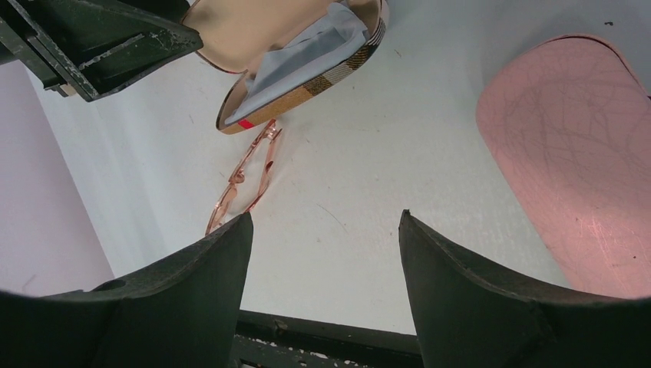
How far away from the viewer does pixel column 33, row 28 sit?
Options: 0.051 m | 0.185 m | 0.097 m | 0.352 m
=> 0.185 m
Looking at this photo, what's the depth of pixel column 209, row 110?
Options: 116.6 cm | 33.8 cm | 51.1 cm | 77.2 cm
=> 33.8 cm
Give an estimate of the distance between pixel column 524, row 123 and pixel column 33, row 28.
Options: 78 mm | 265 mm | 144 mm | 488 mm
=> 265 mm
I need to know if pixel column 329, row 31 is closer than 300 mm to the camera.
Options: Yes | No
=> Yes
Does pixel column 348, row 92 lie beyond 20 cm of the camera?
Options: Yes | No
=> Yes
